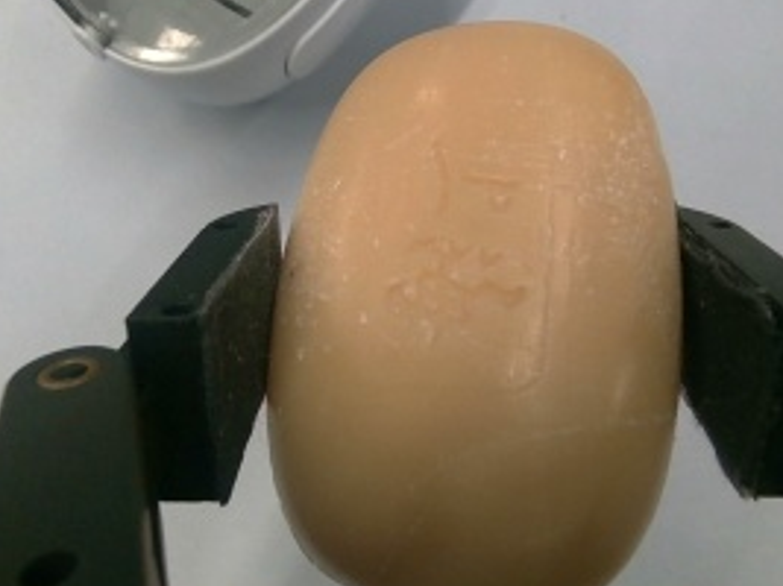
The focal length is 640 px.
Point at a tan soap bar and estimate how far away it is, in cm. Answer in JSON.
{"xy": [473, 361], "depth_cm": 7.8}
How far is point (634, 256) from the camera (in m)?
0.084
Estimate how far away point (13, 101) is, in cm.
20.6
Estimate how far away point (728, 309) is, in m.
0.083
